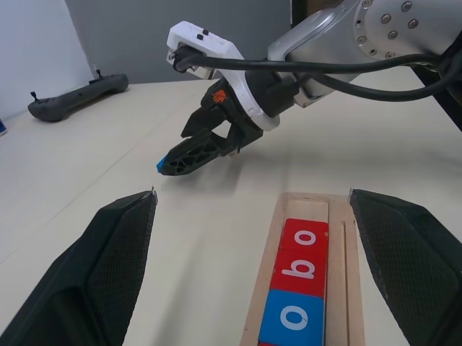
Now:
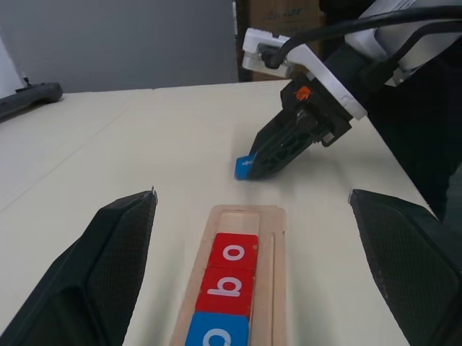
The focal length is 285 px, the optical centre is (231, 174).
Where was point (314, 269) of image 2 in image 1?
hidden
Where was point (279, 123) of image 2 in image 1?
moved
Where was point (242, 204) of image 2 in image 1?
[309, 192]
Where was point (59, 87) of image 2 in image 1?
[126, 78]
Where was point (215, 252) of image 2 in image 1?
[286, 236]
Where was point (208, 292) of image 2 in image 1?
[282, 272]
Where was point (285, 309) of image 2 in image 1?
[360, 295]
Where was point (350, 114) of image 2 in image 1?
moved
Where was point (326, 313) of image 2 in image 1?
hidden
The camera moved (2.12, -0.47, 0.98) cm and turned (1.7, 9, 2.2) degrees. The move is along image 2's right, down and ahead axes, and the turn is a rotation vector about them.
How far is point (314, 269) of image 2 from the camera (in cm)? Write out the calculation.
Match in image 1: hidden, so can't triangulate
Estimated depth ≈ 19.8 cm
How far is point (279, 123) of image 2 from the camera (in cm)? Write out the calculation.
Match in image 1: it moved, so can't triangulate
Estimated depth ≈ 26.9 cm
